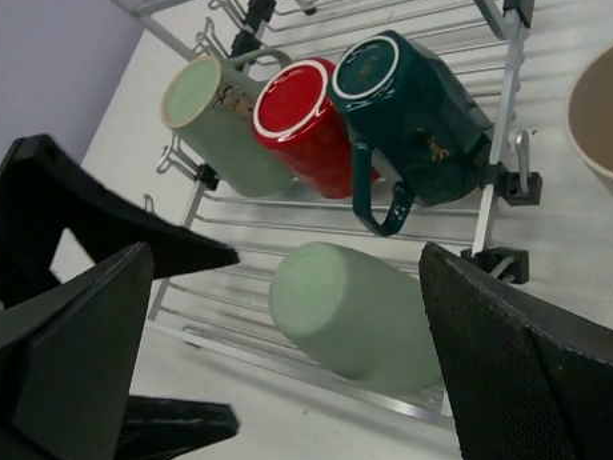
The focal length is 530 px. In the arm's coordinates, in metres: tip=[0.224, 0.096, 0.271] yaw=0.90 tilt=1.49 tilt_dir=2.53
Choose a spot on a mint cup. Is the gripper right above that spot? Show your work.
Mint cup: pixel (365, 318)
Going straight down, the gripper lands at: (556, 381)
Gap right in the image ≈ -0.051 m
Gap up in the image ≈ 0.016 m
Image right, in the arm's axes = (cos(yaw), sin(yaw)) = (cos(0.90), sin(0.90)) = (0.622, 0.783)
Image up, in the arm's axes = (-sin(yaw), cos(yaw)) = (-0.783, 0.622)
Move = gap right × image right + gap up × image up = -0.051 × (0.622, 0.783) + 0.016 × (-0.783, 0.622) = (-0.044, -0.030) m
Goal = tip + move = (0.224, 0.096) + (-0.044, -0.030) = (0.180, 0.066) m
Length of the move = √((-0.044)² + (-0.030)²) = 0.053 m
Lined up (within 0.02 m)? 0.053 ≥ 0.02, so no
